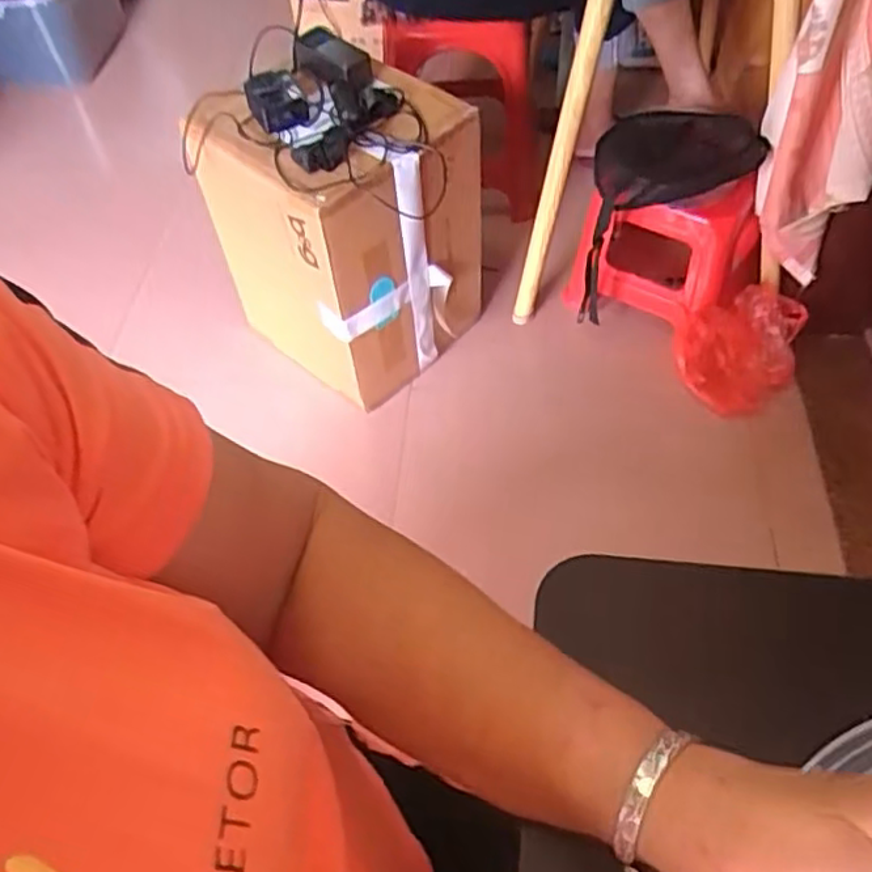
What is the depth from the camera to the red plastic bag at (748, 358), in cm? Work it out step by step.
Edge pixels: (675, 328), (802, 328)
Physical size across the line of sight ≈ 22.2 cm
Size in the image = 802 - 675 = 127 px
Focal length ≈ 790 px
Depth = focal length × physical size / size in the image = 790 × 22.2 / 127 = 138.1 cm
